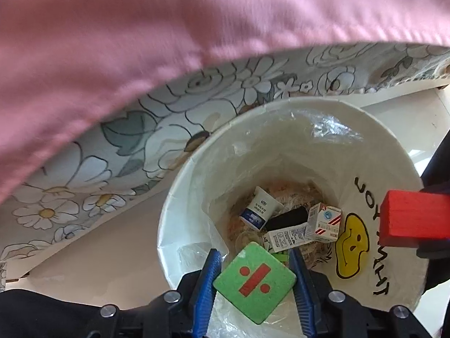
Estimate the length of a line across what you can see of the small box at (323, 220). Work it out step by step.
Physical size: about 6.0 cm
Opposite edges: (320, 240), (326, 205)
Apparent size = sqrt((326 - 320)^2 + (240 - 205)^2) = 36 px
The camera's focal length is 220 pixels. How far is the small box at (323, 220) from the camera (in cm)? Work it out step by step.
Depth = focal length * physical size / apparent size = 220 * 6.0 / 36 = 36.7 cm
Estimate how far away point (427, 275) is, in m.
0.157
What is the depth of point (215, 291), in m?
0.100
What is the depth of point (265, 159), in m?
0.254
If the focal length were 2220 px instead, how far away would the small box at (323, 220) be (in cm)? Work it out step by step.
Depth = focal length * physical size / apparent size = 2220 * 6.0 / 36 = 370.0 cm
